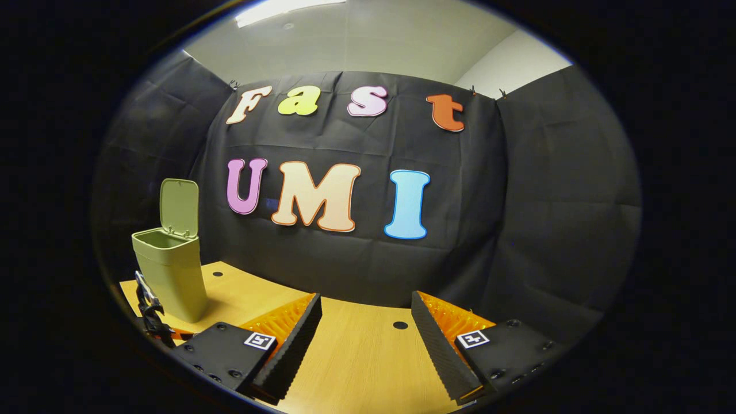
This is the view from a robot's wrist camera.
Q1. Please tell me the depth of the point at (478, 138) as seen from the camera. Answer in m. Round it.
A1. Approx. 0.72 m

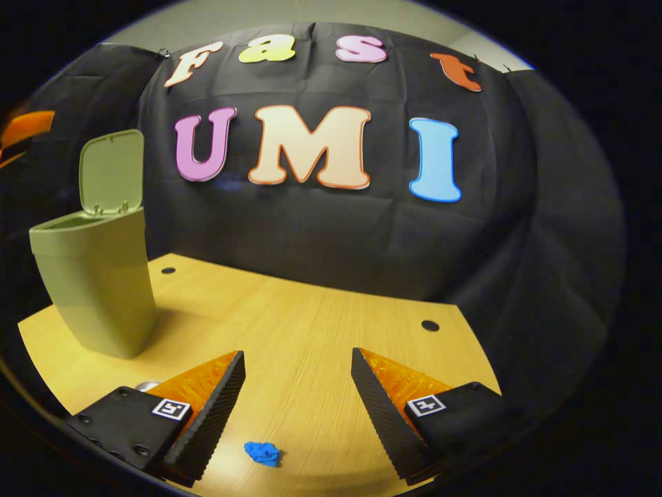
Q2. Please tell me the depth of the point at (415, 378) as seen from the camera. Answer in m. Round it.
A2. Approx. 0.10 m

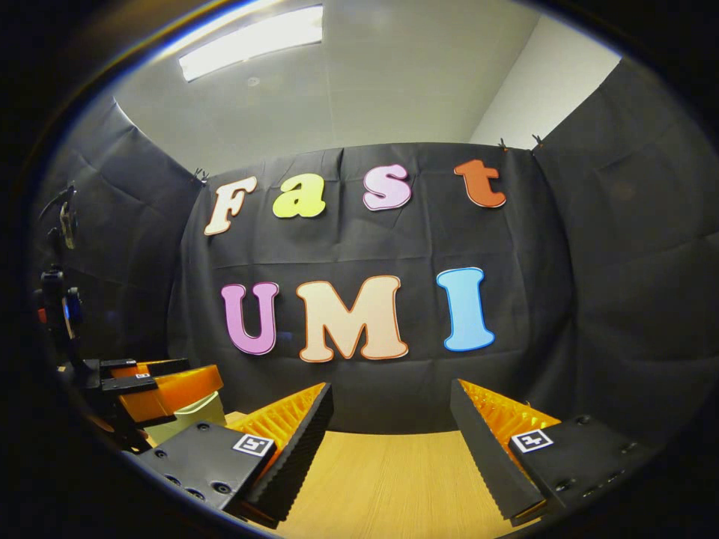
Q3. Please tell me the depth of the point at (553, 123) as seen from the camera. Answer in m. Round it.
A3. Approx. 0.74 m

